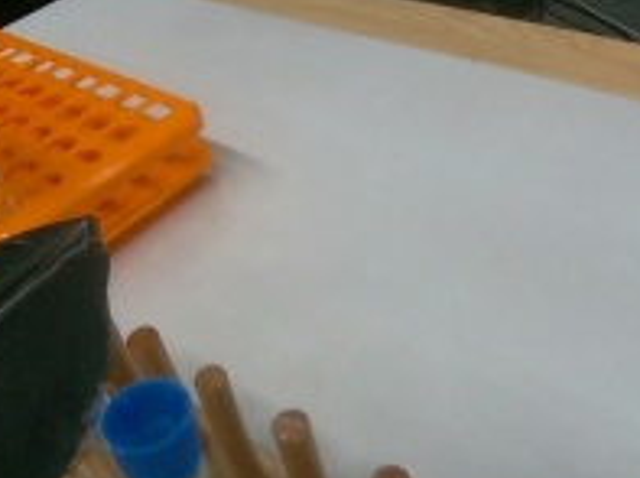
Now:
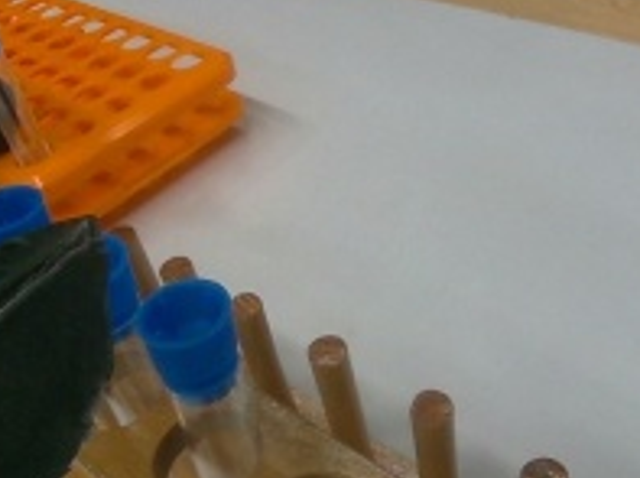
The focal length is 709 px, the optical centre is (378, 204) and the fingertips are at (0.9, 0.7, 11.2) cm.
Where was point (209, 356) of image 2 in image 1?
[170, 457]
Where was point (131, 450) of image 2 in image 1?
out of view
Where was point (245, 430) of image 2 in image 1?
out of view
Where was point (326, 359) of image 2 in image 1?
[289, 434]
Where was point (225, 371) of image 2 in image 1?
[187, 467]
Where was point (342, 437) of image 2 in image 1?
out of view
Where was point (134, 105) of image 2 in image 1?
[105, 157]
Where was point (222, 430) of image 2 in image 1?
out of view
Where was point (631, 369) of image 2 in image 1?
[591, 419]
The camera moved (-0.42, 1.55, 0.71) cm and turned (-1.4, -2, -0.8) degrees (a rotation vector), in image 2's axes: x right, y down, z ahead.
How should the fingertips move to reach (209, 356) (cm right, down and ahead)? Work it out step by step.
In image 1: (170, 457)
Lens distortion: small
With the camera's turn undone = (170, 457) rotated by (1.4, 2, 0.8) degrees = (195, 433)
Disparity in y = 433 - 356 = 77 px
Pixels from centre = 433 - 204 = 229 px
Depth = (focal length * move down - pixels from centre * move ahead) / disparity = (709 * 1.55 - 229 * 0.71) / 77 = (1098.95 - 162.59) / 77 = 936.36 / 77 = 12.2 cm
Right of the camera = (x - centre x) * depth / focal length = (209 - 378) * 12.2 / 709 = -2.9 cm
Down from the camera = (y - centre y) * depth / focal length = (356 - 204) * 12.2 / 709 = 2.6 cm
Offset = (right, down, depth) - fingertips = (-2.9, 2.6, 12.2) - (0.9, 0.7, 11.2) = (-3.8, 1.9, 1.0) cm
Between the fingers? no
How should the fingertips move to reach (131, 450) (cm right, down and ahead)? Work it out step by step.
In image 1: out of view, so can't triangulate
Estimated depth ~ 14.9 cm
Right of the camera = (x - centre x) * depth / focal length = (131 - 378) * 14.9 / 709 = -5.2 cm
Down from the camera = (y - centre y) * depth / focal length = (450 - 204) * 14.9 / 709 = 5.2 cm
Offset = (right, down, depth) - fingertips = (-5.2, 5.2, 14.9) - (0.9, 0.7, 11.2) = (-6.1, 4.5, 3.7) cm
Between the fingers? no
